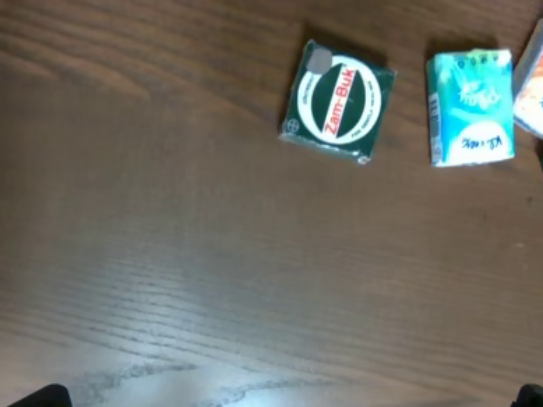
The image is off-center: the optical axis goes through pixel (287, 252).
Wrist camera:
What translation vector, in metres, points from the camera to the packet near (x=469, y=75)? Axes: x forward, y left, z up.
[0.298, -0.120, 0.117]
